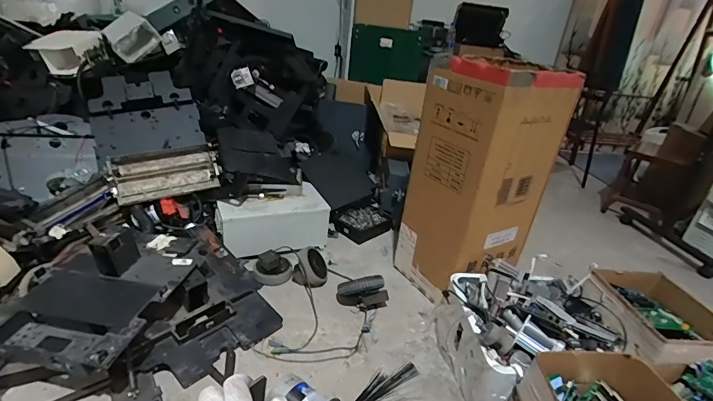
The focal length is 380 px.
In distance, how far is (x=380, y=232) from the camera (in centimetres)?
179.8

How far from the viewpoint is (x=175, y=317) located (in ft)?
3.674

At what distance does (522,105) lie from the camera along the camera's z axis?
1.045m

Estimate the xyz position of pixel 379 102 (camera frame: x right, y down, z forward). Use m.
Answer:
(0.139, -0.585, 2.284)

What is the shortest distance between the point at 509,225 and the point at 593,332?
1.463 ft

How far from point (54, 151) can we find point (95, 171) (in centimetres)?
17.7

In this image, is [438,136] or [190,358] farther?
[438,136]

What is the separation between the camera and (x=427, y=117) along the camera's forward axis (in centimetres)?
125.6

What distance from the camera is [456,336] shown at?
1.178 m

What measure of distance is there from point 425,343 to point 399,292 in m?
0.226

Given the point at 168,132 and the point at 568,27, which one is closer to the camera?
the point at 168,132

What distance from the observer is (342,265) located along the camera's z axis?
1.599 m

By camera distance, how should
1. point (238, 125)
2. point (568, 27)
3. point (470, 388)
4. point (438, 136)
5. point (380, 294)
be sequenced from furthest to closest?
point (568, 27) > point (238, 125) > point (380, 294) > point (438, 136) > point (470, 388)

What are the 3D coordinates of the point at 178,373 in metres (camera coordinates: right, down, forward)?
(-0.487, 0.473, 1.052)

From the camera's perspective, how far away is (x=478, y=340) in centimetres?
104.4

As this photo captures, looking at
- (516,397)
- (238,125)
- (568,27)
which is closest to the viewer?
(516,397)

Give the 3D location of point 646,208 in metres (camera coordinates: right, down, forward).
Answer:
(1.603, 0.043, 2.120)

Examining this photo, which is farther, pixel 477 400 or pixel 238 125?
pixel 238 125

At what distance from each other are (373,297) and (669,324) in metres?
0.862

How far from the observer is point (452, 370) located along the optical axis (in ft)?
3.838

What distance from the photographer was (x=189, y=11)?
1.605 meters

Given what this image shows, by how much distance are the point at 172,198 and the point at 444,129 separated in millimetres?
1077

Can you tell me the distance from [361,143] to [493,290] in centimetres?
129.4
